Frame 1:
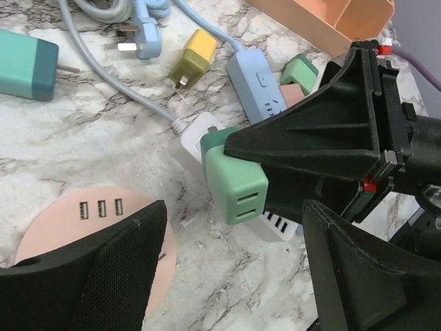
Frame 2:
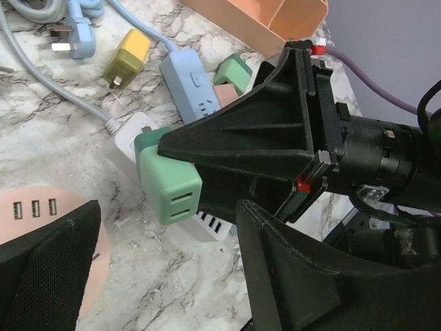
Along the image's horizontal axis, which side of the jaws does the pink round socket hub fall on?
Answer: Left.
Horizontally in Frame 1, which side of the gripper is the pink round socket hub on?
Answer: Left.
